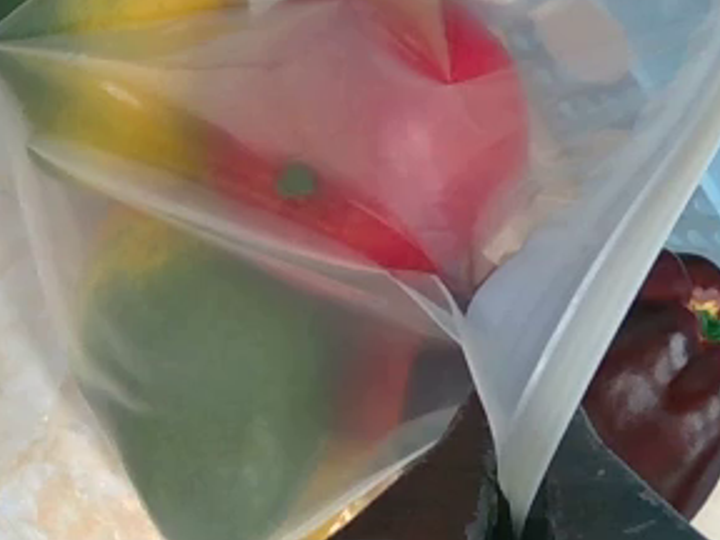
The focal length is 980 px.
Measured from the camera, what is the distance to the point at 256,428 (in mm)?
245

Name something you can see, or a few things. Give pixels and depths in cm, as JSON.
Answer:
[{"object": "zip-top bag", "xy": [333, 161], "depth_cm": 22.8}]

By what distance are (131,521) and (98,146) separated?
132mm

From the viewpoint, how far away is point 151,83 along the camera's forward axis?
246 millimetres

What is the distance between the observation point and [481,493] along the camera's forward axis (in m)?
0.096

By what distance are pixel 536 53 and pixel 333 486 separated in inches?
4.36

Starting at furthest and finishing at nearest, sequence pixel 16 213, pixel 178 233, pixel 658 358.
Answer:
1. pixel 16 213
2. pixel 178 233
3. pixel 658 358

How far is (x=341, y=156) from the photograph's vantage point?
22.7 cm

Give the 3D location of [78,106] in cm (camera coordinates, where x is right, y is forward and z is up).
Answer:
(-6.8, 25.4, 4.0)

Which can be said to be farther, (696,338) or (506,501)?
(696,338)

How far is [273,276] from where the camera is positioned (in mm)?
237

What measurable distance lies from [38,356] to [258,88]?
0.127m

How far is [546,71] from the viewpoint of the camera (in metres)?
0.204

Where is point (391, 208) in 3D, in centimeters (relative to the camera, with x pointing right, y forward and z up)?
(0.7, 22.1, 1.4)

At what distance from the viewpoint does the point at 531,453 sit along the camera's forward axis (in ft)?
0.349

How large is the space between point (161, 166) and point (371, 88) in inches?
2.23

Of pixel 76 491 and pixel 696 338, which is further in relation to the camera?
pixel 76 491

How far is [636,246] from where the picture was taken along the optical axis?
0.121 m
